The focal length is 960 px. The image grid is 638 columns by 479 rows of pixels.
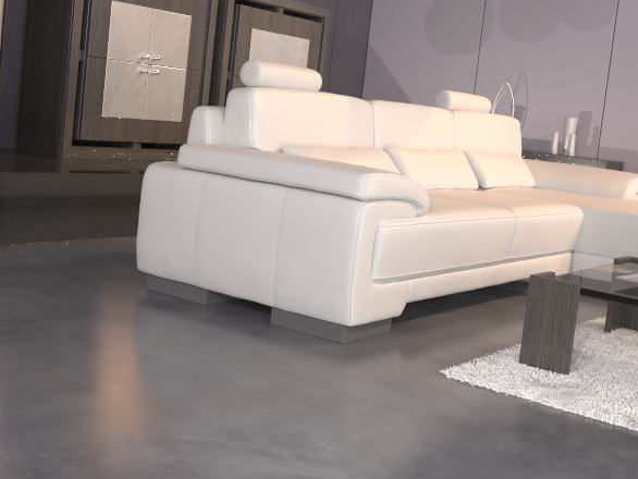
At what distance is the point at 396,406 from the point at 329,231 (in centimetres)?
70

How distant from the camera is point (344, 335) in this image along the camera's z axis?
9.71 ft

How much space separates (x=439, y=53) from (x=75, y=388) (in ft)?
18.5

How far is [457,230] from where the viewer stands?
3327 millimetres

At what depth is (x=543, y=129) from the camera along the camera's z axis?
6941 mm

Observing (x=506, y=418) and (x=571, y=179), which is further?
(x=571, y=179)

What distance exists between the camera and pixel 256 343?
2849mm

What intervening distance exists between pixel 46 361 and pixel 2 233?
1.71m

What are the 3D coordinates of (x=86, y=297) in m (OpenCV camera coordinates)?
(-0.77, 0.19, 3.19)

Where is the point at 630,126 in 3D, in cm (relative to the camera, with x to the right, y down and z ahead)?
(213, -77, 658)

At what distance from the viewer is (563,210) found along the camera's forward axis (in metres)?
4.13

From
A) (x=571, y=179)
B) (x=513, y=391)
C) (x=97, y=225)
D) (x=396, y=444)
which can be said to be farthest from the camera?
(x=571, y=179)

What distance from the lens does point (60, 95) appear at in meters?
4.93

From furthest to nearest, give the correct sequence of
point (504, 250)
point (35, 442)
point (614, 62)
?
point (614, 62)
point (504, 250)
point (35, 442)

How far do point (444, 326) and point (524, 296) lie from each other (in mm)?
878

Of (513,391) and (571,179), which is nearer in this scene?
(513,391)

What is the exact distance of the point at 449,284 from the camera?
3.40m

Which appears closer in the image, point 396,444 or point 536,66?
point 396,444

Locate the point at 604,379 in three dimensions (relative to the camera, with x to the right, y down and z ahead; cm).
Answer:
(83, 40, 283)

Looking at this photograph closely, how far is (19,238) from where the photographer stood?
160 inches

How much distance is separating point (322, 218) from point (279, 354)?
0.45 metres

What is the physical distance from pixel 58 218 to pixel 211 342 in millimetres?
1688

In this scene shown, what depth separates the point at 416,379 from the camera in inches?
105
